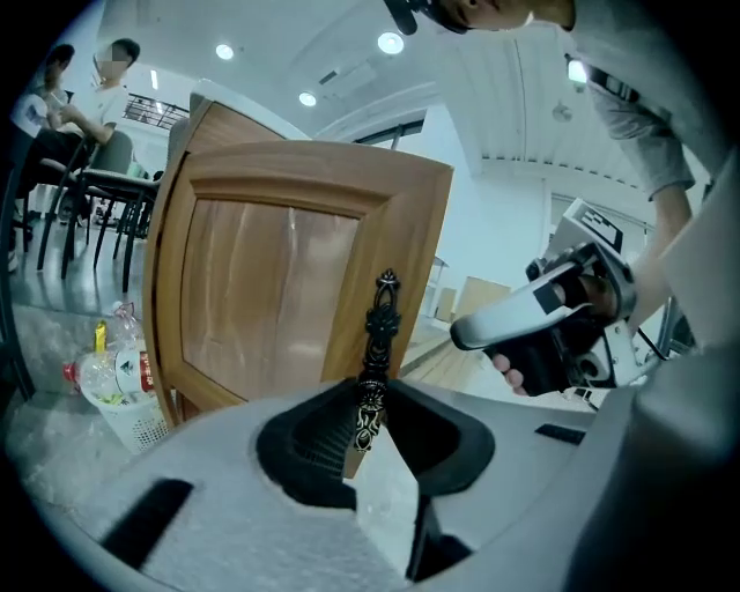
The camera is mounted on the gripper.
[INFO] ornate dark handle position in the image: (378, 324)
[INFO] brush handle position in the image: Not visible.
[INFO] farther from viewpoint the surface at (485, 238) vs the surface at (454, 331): The surface at (485, 238).
